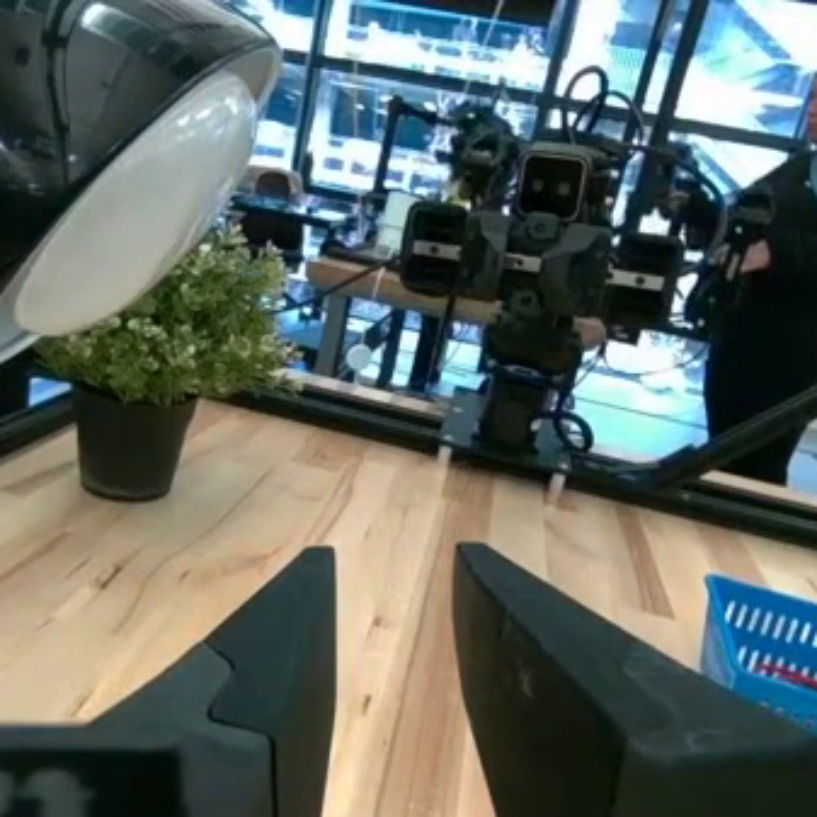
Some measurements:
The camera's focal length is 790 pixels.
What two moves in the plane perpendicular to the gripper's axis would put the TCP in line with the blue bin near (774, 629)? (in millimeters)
Right: 252 millimeters, then down: 205 millimeters
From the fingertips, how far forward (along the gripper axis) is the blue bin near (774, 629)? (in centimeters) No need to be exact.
30 centimeters
